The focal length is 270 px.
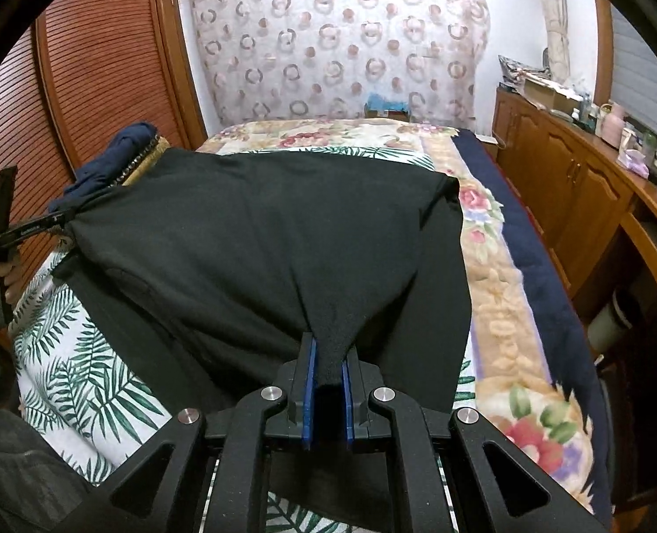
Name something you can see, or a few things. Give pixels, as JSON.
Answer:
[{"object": "slatted wardrobe", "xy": [89, 83]}, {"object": "wooden cabinet", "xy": [586, 193]}]

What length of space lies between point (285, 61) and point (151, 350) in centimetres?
212.8

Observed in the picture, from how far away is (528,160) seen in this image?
3.978 feet

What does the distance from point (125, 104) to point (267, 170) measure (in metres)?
1.038

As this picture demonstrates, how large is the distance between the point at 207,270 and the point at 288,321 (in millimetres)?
84

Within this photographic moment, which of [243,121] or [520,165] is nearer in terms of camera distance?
[520,165]

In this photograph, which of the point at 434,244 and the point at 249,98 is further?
the point at 249,98

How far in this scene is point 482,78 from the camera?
142.0 cm

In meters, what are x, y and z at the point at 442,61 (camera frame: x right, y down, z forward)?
(0.789, -1.448, 1.384)

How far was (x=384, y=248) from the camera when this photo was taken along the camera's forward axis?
0.211 metres

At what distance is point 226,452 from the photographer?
5.0 cm

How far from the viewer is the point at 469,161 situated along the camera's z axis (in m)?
0.893

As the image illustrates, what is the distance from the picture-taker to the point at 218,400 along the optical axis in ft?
0.509

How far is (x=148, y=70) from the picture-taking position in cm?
80.0

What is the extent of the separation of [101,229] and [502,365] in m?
0.618

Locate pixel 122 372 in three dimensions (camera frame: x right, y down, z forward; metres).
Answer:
(-0.176, 0.089, 0.169)

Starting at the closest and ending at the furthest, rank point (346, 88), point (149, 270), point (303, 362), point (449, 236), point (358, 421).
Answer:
point (358, 421), point (303, 362), point (149, 270), point (449, 236), point (346, 88)

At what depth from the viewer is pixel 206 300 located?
17.9cm
